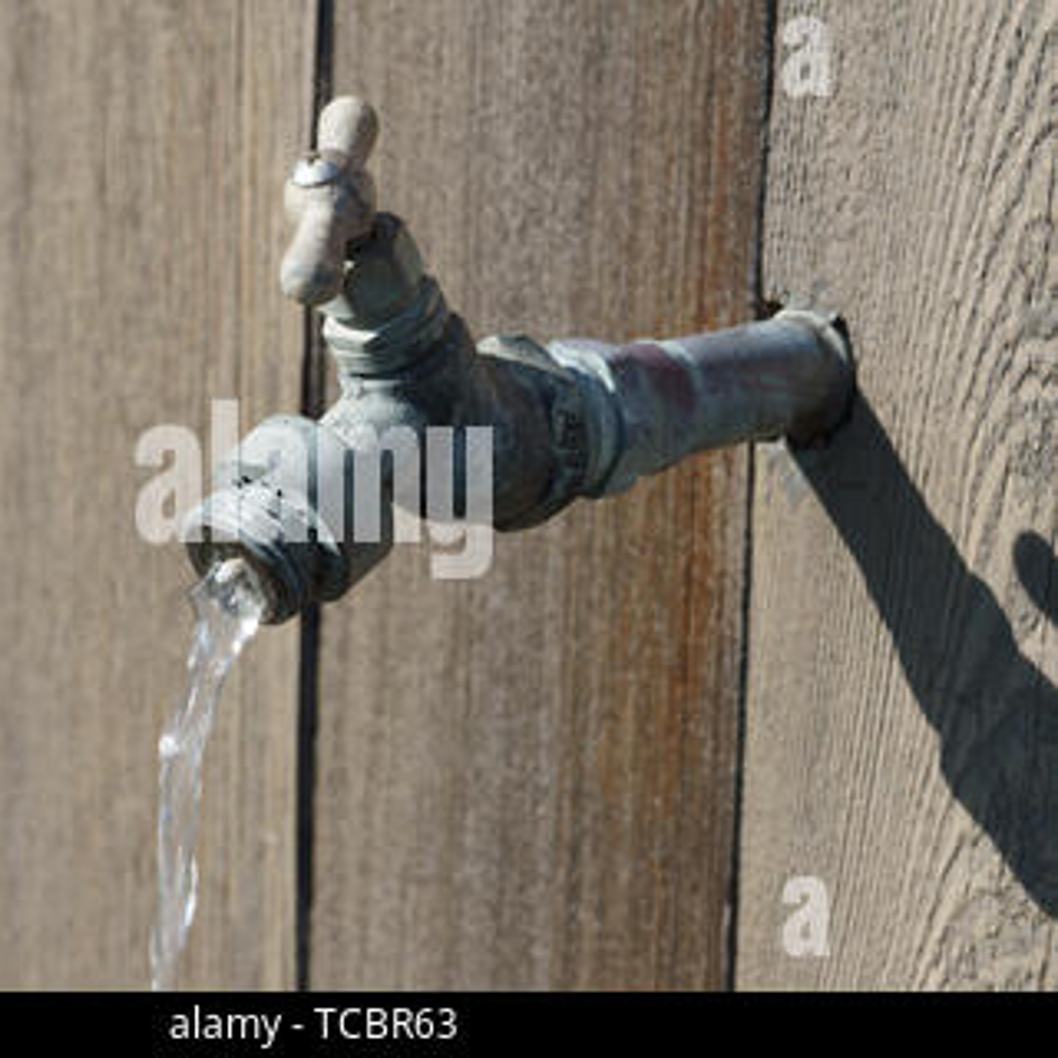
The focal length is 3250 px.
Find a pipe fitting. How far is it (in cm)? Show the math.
Location: (474, 405)
Endpoints: (216, 471), (851, 371)
Apparent span = √((851 − 216)² + (471 − 371)²) = 643 px
Actual span ≈ 16.2 cm
Distance = focal length × actual span ÷ apparent span = 3250 × 16.2 ÷ 643 = 81.9 cm
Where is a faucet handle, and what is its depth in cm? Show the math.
Location: (328, 200)
Endpoints: (305, 302), (352, 97)
Apparent span = √((352 − 305)² + (302 − 97)²) = 210 px
Actual span ≈ 5.0 cm
Distance = focal length × actual span ÷ apparent span = 3250 × 5.0 ÷ 210 = 77.4 cm
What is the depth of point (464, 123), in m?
1.02
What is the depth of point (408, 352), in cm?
81.7
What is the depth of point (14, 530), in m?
1.19
